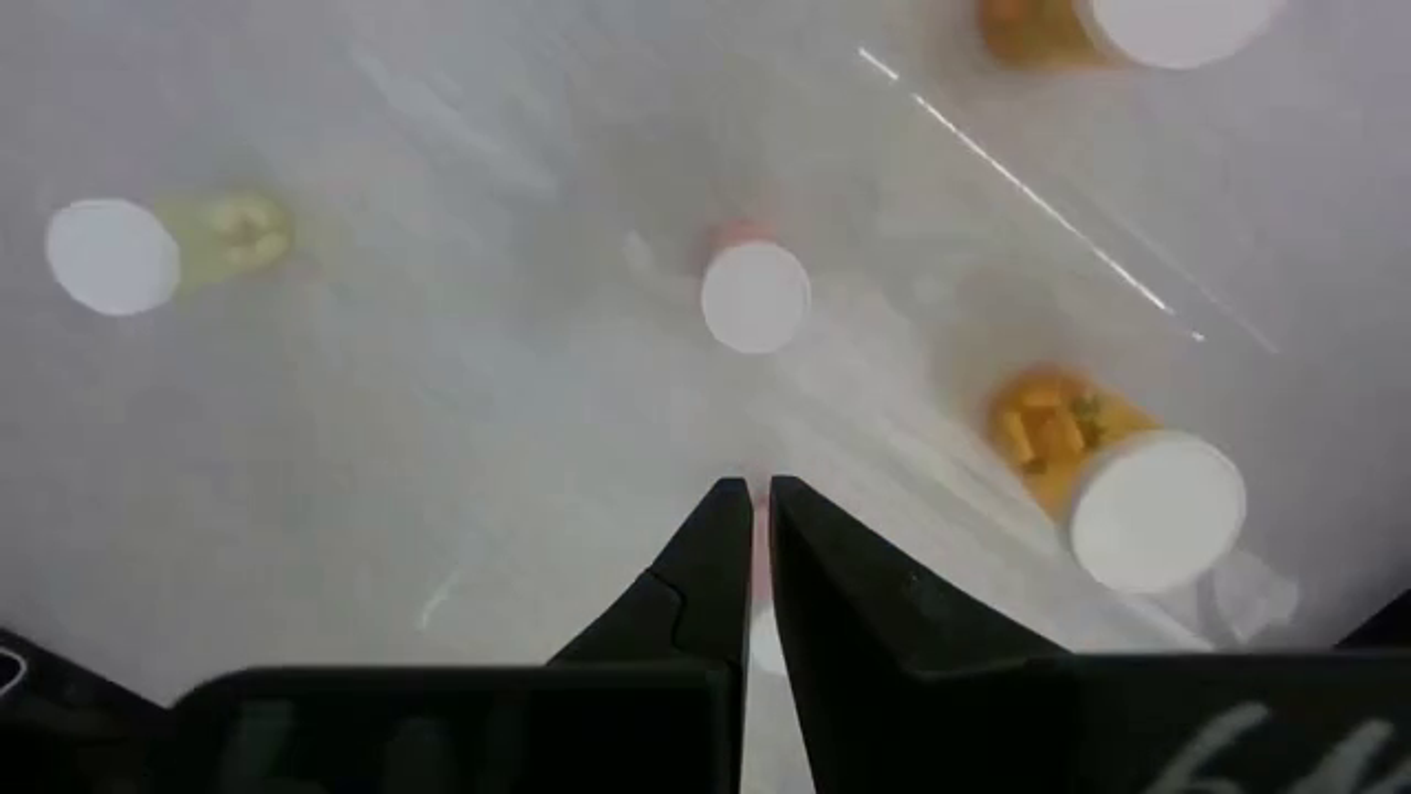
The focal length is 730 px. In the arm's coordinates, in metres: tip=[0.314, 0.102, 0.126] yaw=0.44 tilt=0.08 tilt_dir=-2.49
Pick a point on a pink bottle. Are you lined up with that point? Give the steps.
Pink bottle: at (755, 292)
Going straight down, the gripper lands at: (761, 308)
Error right in the image ≈ -0.003 m
Error up in the image ≈ 0.019 m
Image right, in the arm's axes = (cos(yaw), sin(yaw)) = (cos(0.44), sin(0.44)) = (0.905, 0.426)
Image up, in the arm's axes = (-sin(yaw), cos(yaw)) = (-0.426, 0.905)
Move = error right × image right + error up × image up = -0.003 × (0.905, 0.426) + 0.019 × (-0.426, 0.905) = (-0.011, 0.016) m
New position = tip + move = (0.314, 0.102) + (-0.011, 0.016) = (0.303, 0.118) m
Distance to move = √((-0.011)² + 0.016²) = 0.019 m
Lined up (within 0.02 m)? 0.019 < 0.02, so yes
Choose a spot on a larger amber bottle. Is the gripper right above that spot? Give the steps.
Larger amber bottle: at (1114, 479)
Going straight down, the gripper lands at: (761, 308)
Error right in the image ≈ 0.084 m
Error up in the image ≈ -0.025 m
Image right, in the arm's axes = (cos(yaw), sin(yaw)) = (cos(0.44), sin(0.44)) = (0.905, 0.426)
Image up, in the arm's axes = (-sin(yaw), cos(yaw)) = (-0.426, 0.905)
Move = error right × image right + error up × image up = 0.084 × (0.905, 0.426) + (-0.025) × (-0.426, 0.905) = (0.087, 0.013) m
New position = tip + move = (0.314, 0.102) + (0.087, 0.013) = (0.401, 0.115) m
Distance to move = √(0.087² + 0.013²) = 0.088 m
Lined up (within 0.02 m)? 0.088 ≥ 0.02, so no
